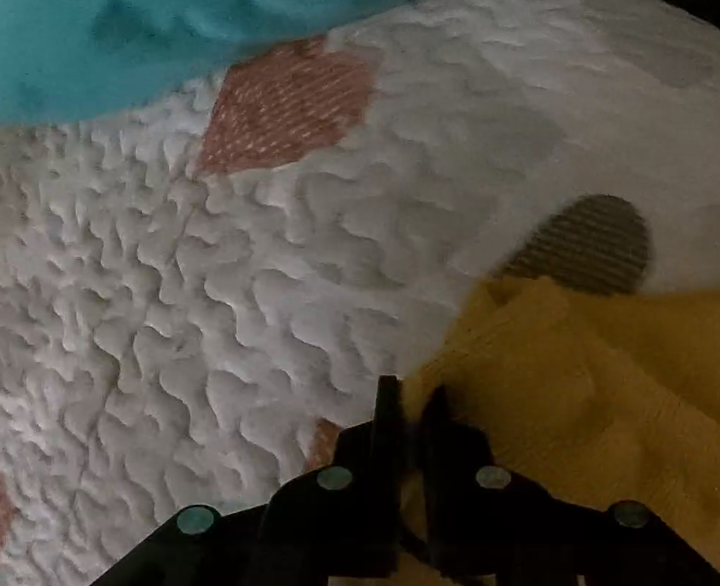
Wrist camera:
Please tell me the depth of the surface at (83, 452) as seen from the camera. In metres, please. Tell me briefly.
From the lens, the surface at (83, 452) is about 0.183 m away.
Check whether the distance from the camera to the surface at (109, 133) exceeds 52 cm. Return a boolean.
false
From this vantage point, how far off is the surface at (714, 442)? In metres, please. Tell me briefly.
The distance between the lens and the surface at (714, 442) is 0.112 m.
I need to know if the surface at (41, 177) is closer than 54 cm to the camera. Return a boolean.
true
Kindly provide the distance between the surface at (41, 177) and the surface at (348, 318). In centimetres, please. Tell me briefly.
The surface at (41, 177) and the surface at (348, 318) are 22.3 cm apart.
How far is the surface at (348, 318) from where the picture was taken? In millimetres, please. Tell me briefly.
The estimated depth of the surface at (348, 318) from the camera is 177 mm.
